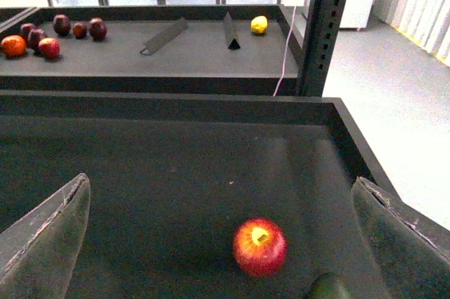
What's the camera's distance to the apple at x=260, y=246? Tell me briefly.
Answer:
From the lens, the apple at x=260, y=246 is about 45.7 cm away.
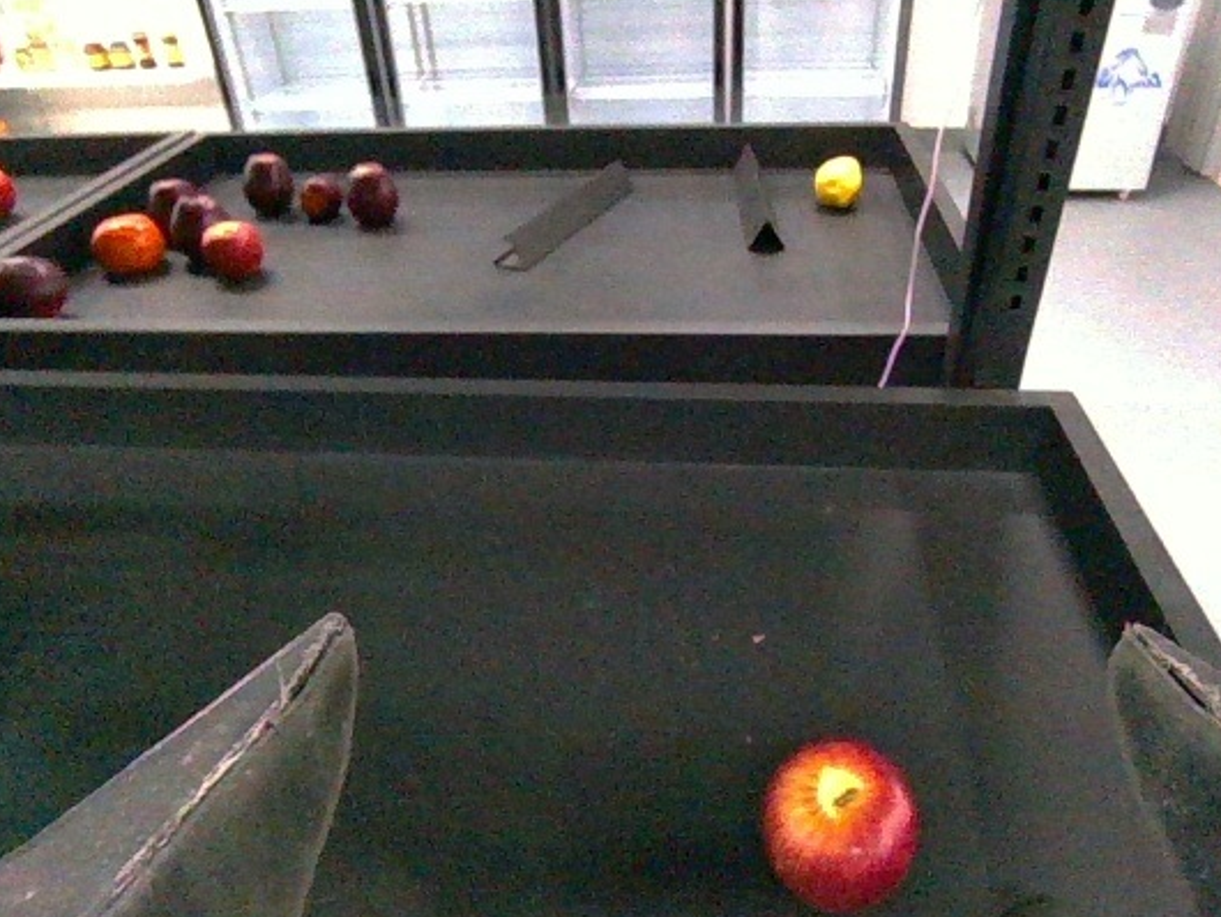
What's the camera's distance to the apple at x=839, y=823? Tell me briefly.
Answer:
From the lens, the apple at x=839, y=823 is about 45.8 cm away.
